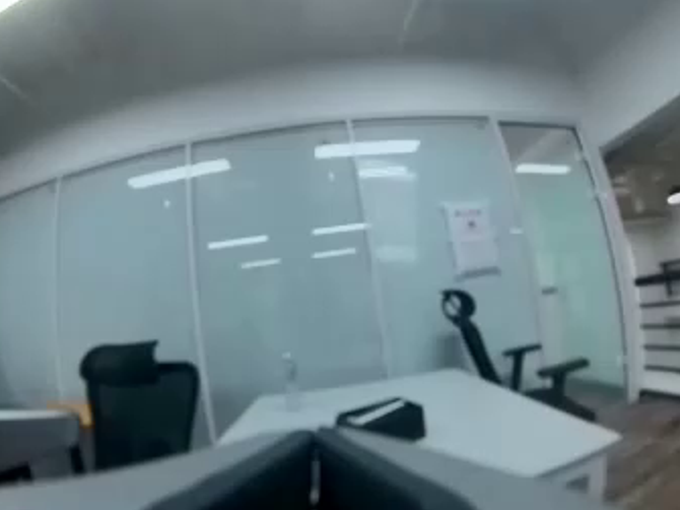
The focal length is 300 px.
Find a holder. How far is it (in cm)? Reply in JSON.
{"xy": [384, 421], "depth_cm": 71.7}
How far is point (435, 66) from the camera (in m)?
2.020
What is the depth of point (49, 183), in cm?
193.8
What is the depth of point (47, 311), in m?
1.804
